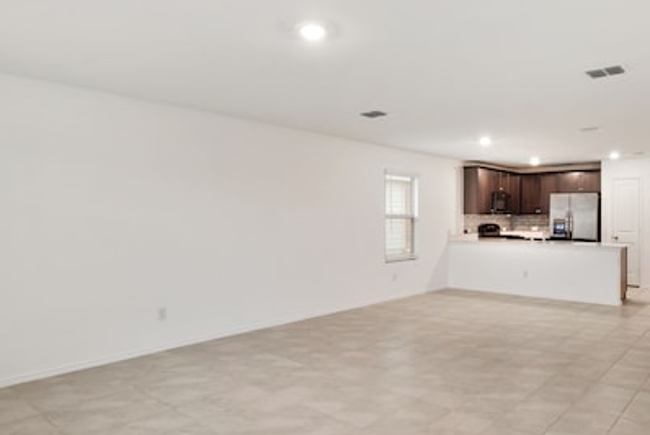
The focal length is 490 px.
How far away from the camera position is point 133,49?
3448mm

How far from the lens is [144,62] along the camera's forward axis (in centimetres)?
372

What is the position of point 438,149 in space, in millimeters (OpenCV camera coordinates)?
(1826, -1080, 7589)

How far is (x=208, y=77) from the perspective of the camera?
403 cm

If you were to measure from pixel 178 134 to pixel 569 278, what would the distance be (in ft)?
19.3

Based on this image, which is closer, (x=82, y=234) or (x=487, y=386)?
(x=487, y=386)

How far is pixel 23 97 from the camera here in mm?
4244

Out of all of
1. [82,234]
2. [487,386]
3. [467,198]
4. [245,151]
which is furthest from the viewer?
[467,198]

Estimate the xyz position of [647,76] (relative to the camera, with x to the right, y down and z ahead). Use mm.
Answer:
(2457, -1078, 3420)

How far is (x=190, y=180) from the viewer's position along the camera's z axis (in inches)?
206

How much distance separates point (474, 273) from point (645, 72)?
544cm

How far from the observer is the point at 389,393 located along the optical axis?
11.9 ft

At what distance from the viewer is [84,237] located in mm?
4556

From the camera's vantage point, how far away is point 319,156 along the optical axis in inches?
255

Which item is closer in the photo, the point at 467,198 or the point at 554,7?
the point at 554,7

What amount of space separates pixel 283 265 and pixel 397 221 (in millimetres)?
2569

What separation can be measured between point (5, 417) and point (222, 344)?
6.48 feet

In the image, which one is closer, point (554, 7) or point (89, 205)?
point (554, 7)

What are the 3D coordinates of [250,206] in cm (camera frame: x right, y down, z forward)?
(-81, -12, 572)

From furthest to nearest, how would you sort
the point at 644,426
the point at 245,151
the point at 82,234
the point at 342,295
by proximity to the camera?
the point at 342,295 > the point at 245,151 > the point at 82,234 > the point at 644,426

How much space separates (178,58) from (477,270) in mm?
6361

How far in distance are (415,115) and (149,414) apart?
3.60 metres

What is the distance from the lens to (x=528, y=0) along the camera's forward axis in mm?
2334
